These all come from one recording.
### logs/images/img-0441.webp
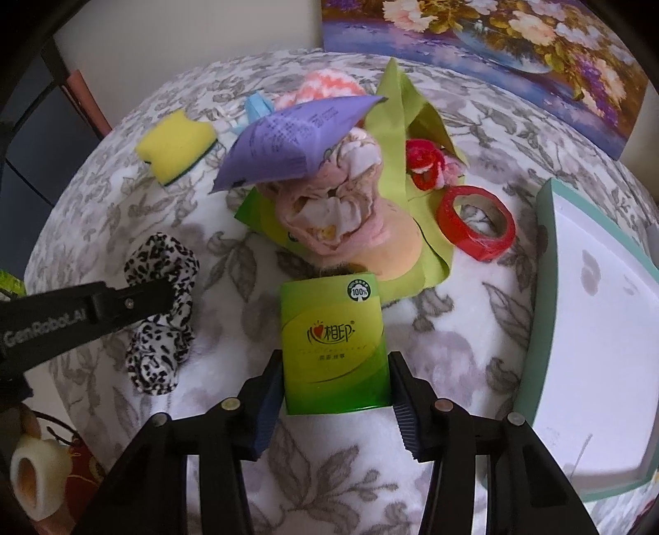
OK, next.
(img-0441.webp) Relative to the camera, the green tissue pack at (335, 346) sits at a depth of 10.6 cm.
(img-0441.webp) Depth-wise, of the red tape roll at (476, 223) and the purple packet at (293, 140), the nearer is the purple packet.
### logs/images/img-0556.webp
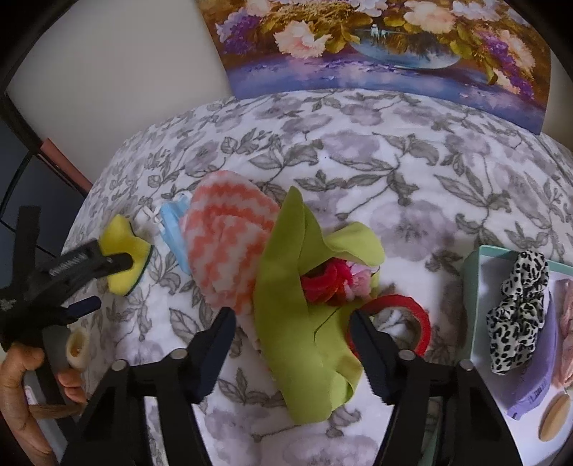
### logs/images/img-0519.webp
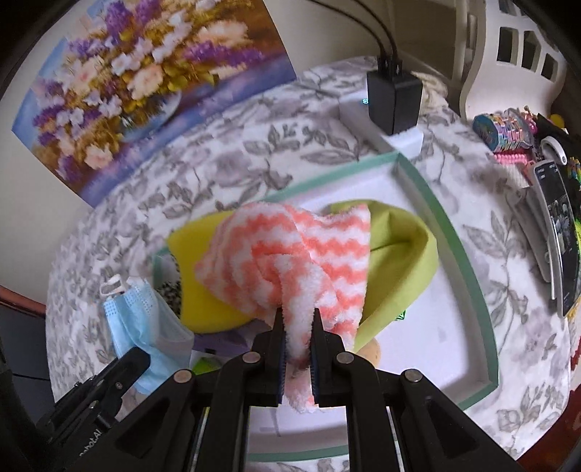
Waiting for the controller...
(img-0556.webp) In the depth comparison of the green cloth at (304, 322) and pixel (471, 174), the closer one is the green cloth at (304, 322).
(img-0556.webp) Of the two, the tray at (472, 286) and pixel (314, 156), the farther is pixel (314, 156).
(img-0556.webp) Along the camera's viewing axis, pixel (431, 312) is 13.3 cm out.
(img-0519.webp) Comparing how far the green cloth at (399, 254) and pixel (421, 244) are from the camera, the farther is the green cloth at (399, 254).
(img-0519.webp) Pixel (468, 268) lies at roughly 13.9 cm from the camera.
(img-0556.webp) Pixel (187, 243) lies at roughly 14.8 cm from the camera.
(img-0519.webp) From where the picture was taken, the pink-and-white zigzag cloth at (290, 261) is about 11.7 cm away.
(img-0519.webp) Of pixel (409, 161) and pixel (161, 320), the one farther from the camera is pixel (409, 161).
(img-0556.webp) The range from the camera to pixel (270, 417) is 13.3 cm.
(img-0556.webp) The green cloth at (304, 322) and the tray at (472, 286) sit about 12.1 cm from each other.
